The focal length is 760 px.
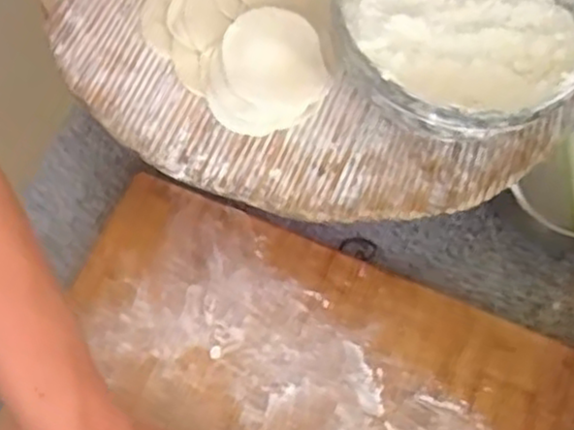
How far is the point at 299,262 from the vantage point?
59.6cm

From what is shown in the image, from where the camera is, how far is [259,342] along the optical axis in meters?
0.560

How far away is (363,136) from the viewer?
542mm

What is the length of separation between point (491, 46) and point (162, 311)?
29.6 centimetres

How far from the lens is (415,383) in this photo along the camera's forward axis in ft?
1.834

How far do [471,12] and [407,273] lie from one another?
20.9cm

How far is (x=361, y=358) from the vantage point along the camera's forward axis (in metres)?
0.559

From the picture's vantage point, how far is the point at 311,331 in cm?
56.9

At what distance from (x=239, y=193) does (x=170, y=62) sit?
4.61 inches

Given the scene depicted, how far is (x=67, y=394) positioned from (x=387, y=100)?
26.4cm

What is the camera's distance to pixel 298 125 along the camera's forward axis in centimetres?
53.9

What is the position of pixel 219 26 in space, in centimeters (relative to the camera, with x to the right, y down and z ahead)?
(-4.8, -13.2, 54.7)

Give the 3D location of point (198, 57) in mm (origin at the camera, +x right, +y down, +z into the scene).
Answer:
(-64, -111, 550)

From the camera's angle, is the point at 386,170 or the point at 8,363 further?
the point at 386,170

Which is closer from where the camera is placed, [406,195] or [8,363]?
[8,363]

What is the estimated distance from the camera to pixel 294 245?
1.977 feet

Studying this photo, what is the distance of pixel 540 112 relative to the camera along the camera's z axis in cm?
47.3

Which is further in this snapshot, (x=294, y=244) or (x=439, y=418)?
(x=294, y=244)

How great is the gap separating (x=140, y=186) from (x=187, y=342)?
0.141 meters

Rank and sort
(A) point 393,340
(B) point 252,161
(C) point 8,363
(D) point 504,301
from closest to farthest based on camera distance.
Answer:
(C) point 8,363 < (B) point 252,161 < (A) point 393,340 < (D) point 504,301

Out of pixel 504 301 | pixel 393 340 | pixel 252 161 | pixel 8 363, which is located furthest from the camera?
pixel 504 301

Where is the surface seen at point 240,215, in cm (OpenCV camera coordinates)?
(-3.8, 0.1, 61.0)

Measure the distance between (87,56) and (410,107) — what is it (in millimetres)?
235
